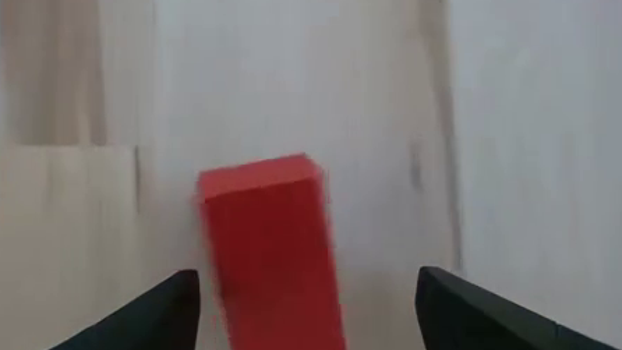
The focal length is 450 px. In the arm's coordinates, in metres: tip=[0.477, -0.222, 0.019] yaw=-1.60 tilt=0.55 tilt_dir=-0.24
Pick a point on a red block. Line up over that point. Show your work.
Red block: at (272, 278)
Going straight down, the gripper lands at: (310, 289)
Gap right in the picture ~ -0.011 m
Gap up in the picture ~ 0.003 m
Picture right, in the arm's axes = (cos(yaw), sin(yaw)) = (cos(-1.60), sin(-1.60)) = (-0.029, -1.000)
Picture up, in the arm's axes = (-sin(yaw), cos(yaw)) = (1.000, -0.029)
Move = gap right * picture right + gap up * picture up = -0.011 * (-0.029, -1.000) + 0.003 * (1.000, -0.029) = (0.003, 0.011) m
New position = tip + move = (0.477, -0.222) + (0.003, 0.011) = (0.480, -0.211) m
Length of the move = sqrt(0.003**2 + 0.011**2) = 0.011 m
Lined up to begin with (within 0.02 m)? 0.011 < 0.02, so yes
